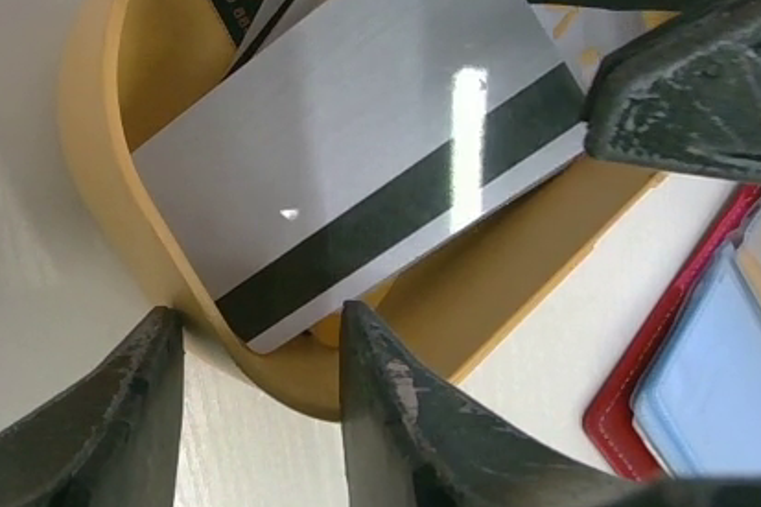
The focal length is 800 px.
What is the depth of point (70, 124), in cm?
14.2
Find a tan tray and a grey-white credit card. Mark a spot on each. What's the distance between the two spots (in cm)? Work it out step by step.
Tan tray: pixel (146, 58), depth: about 16.3 cm
Grey-white credit card: pixel (397, 118), depth: about 16.3 cm
Gap in the image plane: about 5.3 cm
Depth gap = 16.3 - 16.3 = 0.0 cm
Distance = sqrt(gap in the image plane^2 + depth gap^2) = sqrt(5.3^2 + 0.0^2) = 5.3 cm
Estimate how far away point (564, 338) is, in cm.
23.1
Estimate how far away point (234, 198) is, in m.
0.159
